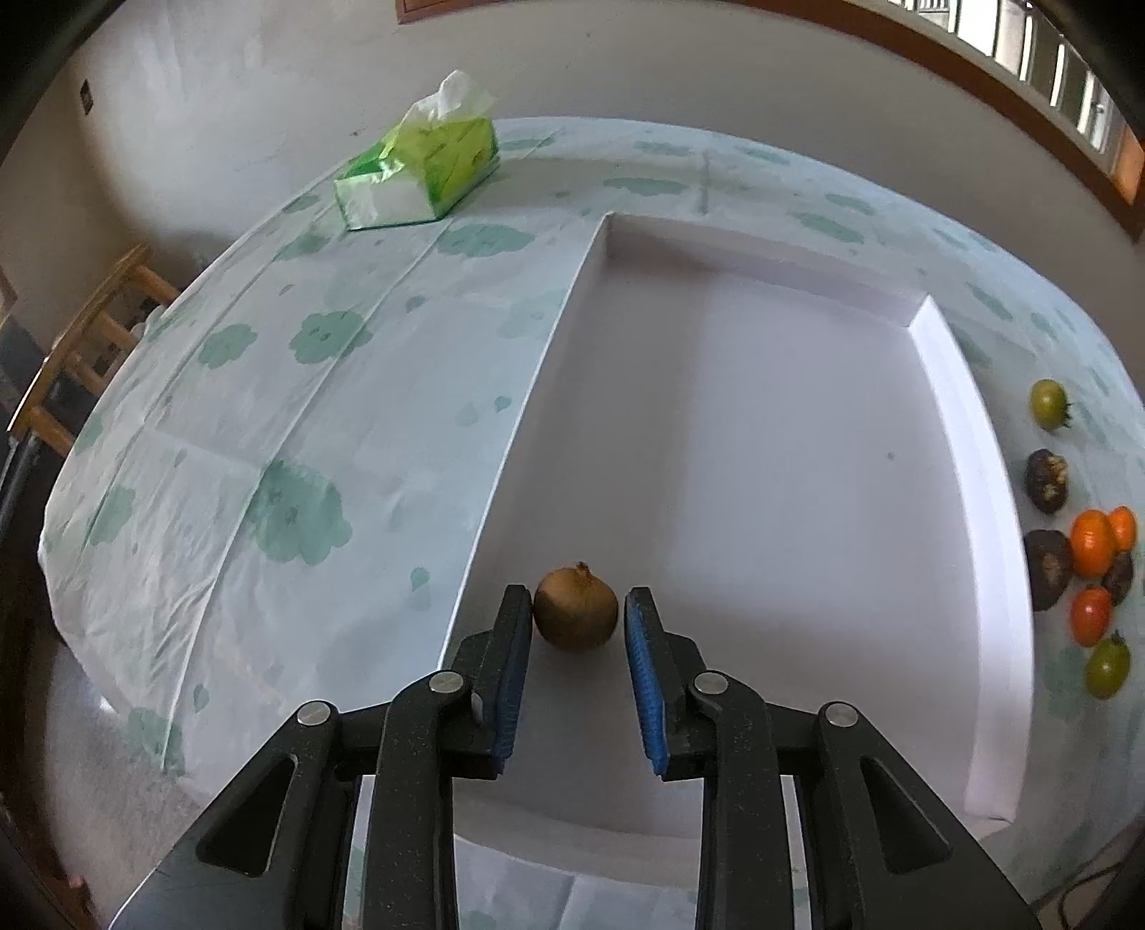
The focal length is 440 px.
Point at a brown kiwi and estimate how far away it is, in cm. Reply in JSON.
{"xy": [577, 609], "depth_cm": 10.9}
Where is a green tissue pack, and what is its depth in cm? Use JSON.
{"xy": [423, 176], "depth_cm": 25.2}
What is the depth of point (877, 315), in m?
0.21
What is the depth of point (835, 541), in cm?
14.6
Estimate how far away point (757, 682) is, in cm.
12.4
